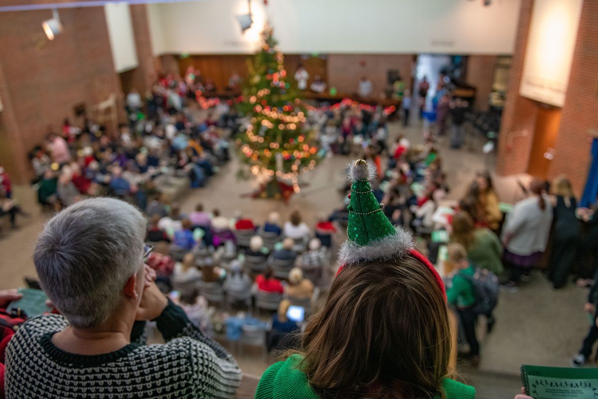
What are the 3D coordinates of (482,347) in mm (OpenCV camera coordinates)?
(2230, 1800, 5332)

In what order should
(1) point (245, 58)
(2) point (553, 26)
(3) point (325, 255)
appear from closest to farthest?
(3) point (325, 255) < (2) point (553, 26) < (1) point (245, 58)

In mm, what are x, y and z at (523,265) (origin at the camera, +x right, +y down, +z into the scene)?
(3231, 943, 6320)

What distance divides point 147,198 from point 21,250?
2571mm

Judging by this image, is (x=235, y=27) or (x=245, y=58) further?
(x=245, y=58)

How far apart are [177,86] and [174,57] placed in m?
2.06

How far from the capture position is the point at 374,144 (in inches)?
490

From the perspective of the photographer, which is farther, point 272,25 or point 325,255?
point 272,25

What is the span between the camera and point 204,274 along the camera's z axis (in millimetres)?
6059

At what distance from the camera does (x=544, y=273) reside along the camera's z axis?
672 centimetres

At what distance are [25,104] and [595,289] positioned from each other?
1274 centimetres

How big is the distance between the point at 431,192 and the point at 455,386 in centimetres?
688

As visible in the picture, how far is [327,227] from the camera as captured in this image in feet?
24.8

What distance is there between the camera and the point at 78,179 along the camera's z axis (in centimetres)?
955

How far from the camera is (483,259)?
5.38 meters

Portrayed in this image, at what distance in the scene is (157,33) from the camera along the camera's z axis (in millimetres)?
17344

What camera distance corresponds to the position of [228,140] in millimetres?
15125

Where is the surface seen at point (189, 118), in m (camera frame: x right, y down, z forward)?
(-3.82, -2.80, 15.26)

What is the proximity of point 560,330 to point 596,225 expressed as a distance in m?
1.55

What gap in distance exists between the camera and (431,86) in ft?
69.4

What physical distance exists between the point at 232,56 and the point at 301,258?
15.8 meters

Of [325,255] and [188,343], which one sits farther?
[325,255]

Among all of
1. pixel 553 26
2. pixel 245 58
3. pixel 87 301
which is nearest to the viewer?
pixel 87 301
